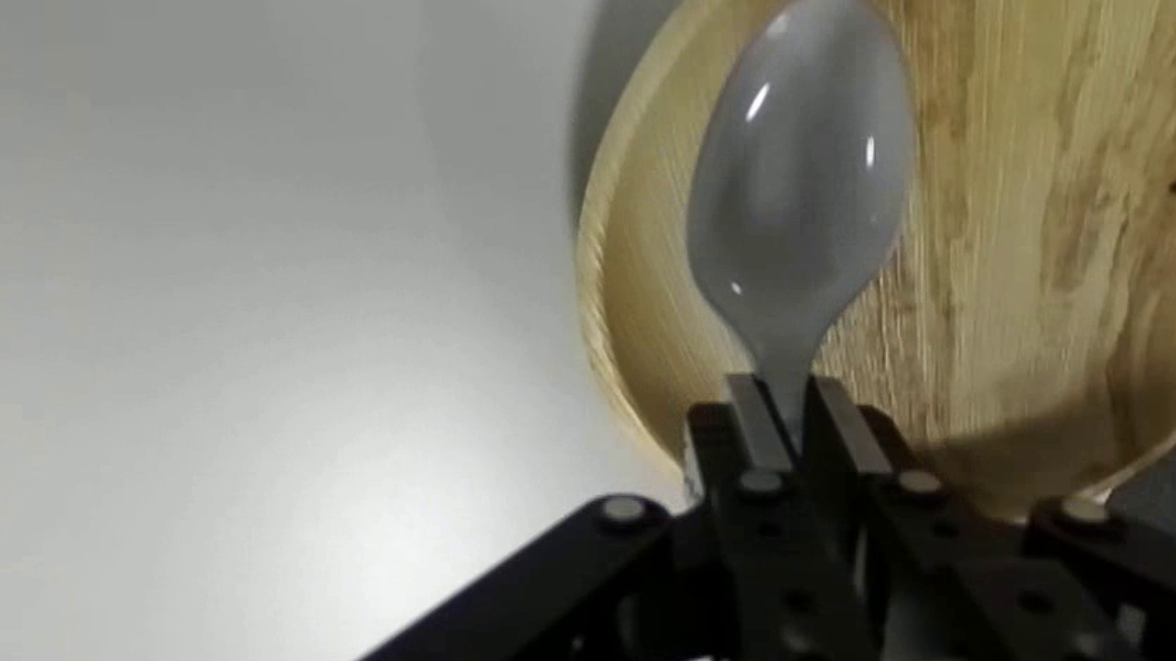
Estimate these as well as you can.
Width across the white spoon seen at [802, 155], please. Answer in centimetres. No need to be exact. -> 4 centimetres
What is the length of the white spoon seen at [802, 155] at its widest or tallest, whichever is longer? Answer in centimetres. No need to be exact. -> 6 centimetres
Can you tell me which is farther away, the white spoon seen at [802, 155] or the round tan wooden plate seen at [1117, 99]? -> the round tan wooden plate
